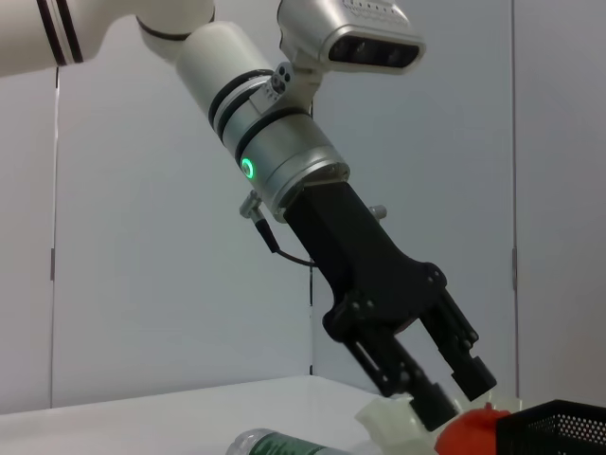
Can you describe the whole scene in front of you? A white and silver robot arm with a black two-fingered gripper reaches down over a white surface. Near the gripper are a red-orange object, something pale and translucent, and a black mesh container, with a clear object bearing a green label lying nearby. Plain pale panels fill the background.
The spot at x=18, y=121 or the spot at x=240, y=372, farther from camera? The spot at x=240, y=372.
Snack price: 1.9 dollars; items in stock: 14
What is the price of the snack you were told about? The snack's price is 1.9 dollars.
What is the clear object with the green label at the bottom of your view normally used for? It looks like a bottle, which is normally used for holding a drink or another liquid.
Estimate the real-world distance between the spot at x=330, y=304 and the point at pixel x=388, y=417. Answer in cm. Around 38.5 centimetres.
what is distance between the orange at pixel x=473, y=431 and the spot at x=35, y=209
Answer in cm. Around 62.6 centimetres.
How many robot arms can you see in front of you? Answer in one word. One
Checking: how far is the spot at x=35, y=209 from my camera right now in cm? Around 78.4 centimetres.
